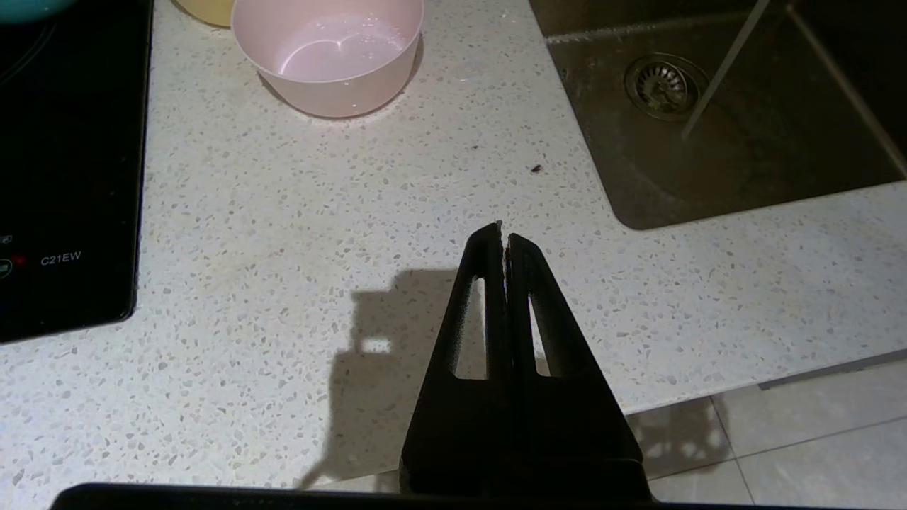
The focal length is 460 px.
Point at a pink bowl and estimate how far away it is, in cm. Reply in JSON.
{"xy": [330, 53], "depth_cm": 33.9}
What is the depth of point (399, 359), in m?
0.254
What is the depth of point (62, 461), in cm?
23.5
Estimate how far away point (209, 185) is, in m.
0.297
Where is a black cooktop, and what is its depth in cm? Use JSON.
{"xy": [64, 162], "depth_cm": 29.5}
